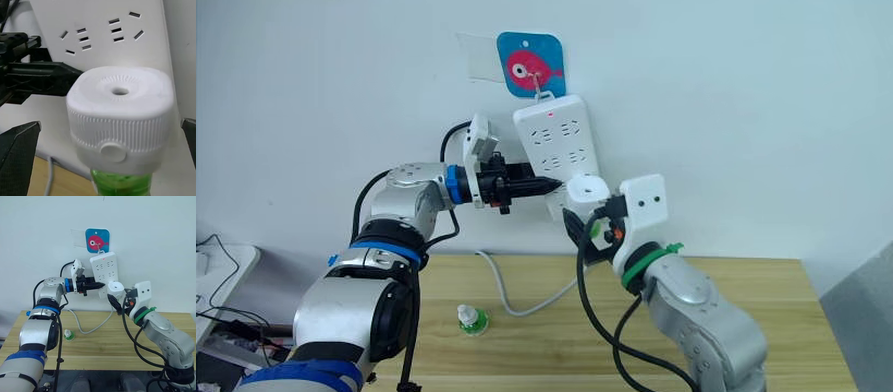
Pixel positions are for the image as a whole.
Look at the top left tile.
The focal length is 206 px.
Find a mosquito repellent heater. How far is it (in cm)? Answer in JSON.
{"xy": [119, 117], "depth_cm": 9.0}
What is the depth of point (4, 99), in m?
0.161
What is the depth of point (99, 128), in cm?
9.4
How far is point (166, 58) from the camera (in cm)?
13.3
